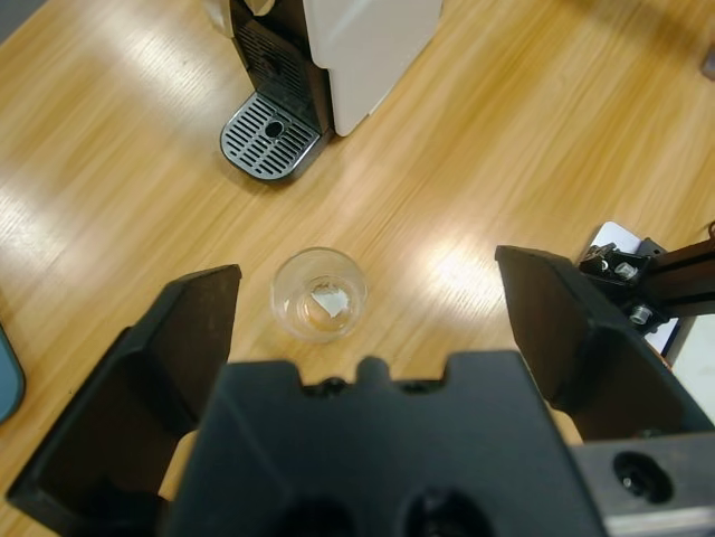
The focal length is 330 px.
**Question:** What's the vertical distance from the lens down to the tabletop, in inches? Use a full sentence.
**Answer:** The lens's height over the tabletop is 12.7 in.

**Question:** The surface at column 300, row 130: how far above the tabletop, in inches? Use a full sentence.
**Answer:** Relative to the tabletop, the height of the surface at column 300, row 130 is 0.9 in.

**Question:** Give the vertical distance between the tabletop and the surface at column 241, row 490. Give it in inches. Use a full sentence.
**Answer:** Relative to the tabletop, the height of the surface at column 241, row 490 is 10.8 in.

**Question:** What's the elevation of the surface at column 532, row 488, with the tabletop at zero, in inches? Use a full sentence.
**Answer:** Relative to the tabletop, the height of the surface at column 532, row 488 is 10.9 in.

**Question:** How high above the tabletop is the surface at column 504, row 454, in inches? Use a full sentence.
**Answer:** Measured up from the tabletop, the surface at column 504, row 454 is at 10.8 in.

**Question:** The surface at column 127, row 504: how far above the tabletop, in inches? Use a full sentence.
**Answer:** The surface at column 127, row 504 is 10.0 in above the tabletop.

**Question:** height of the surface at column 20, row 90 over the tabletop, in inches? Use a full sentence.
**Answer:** Measured up from the tabletop, the surface at column 20, row 90 is at 0.0 in.

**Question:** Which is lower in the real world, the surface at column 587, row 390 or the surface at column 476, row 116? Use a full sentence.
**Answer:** The one that's lower is the surface at column 476, row 116.

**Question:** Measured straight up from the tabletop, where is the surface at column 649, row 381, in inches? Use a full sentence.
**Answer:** Relative to the tabletop, the height of the surface at column 649, row 381 is 10.1 in.

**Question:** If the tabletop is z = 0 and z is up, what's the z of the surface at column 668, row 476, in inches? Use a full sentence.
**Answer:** Measured up from the tabletop, the surface at column 668, row 476 is at 10.8 in.

